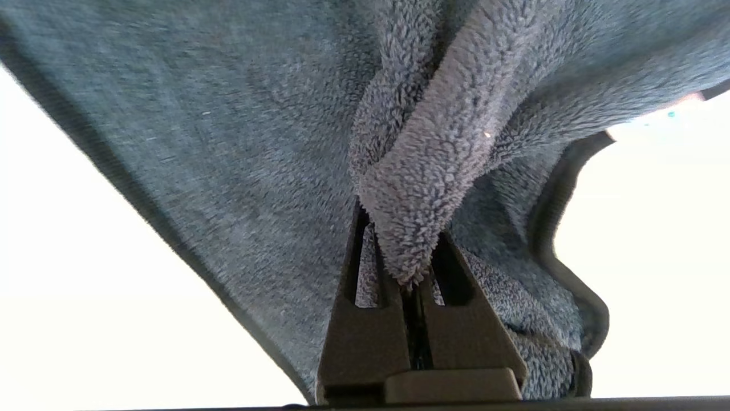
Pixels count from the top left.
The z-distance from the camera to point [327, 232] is 14.3 centimetres.
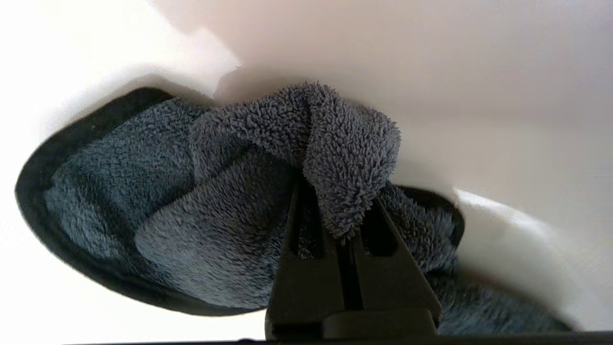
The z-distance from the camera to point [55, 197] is 13.5 centimetres.
